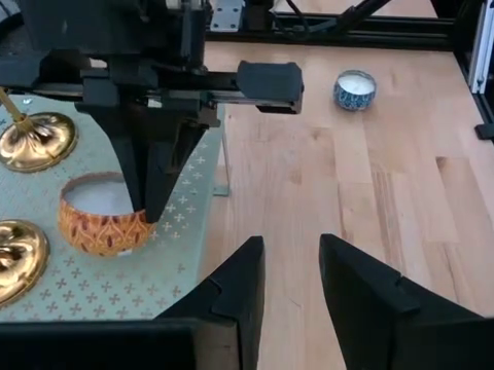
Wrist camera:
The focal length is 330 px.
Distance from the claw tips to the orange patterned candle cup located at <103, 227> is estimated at 13 cm.
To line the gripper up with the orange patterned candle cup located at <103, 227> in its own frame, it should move 10 cm left and 3 cm down.
